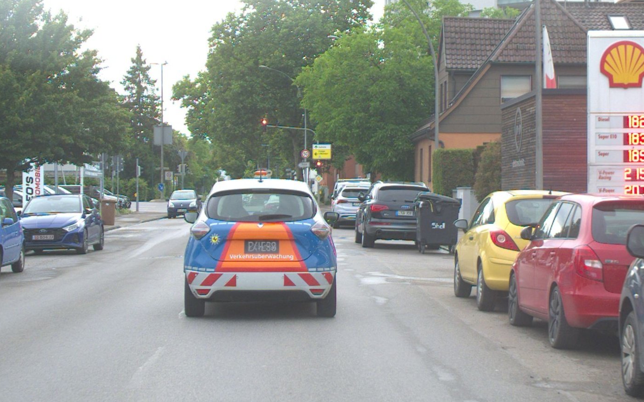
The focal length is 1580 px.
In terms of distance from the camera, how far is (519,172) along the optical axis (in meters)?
46.2

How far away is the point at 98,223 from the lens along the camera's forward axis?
1479 inches

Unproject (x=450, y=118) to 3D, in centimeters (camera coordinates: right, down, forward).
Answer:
(501, -319, 6205)

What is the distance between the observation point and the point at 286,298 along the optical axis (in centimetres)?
1680

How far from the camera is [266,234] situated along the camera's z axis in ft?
55.3

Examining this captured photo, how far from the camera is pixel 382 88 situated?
70.0 m

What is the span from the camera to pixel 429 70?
2781 inches

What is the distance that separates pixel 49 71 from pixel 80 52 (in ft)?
6.85

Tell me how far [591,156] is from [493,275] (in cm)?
2142

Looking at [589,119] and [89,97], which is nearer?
[589,119]

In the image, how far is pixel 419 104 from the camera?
71.8 m

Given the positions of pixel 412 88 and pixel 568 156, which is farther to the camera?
pixel 412 88

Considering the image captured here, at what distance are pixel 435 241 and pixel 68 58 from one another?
1722 centimetres

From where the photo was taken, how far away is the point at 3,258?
1051 inches

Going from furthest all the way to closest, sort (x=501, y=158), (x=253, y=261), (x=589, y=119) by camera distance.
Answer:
(x=501, y=158) > (x=589, y=119) > (x=253, y=261)

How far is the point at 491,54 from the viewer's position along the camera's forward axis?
6551 cm

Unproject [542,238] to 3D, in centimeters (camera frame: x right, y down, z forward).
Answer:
(229, 38, 1647)

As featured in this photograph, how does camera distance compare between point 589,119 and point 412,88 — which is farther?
point 412,88

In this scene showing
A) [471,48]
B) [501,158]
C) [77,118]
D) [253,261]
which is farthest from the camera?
[471,48]

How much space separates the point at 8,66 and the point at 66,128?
9.04 ft

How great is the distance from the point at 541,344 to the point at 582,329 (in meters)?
0.91

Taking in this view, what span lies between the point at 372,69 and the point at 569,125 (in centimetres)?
3520

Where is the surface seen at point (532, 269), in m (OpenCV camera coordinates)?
(2.23, 0.72, 16.83)
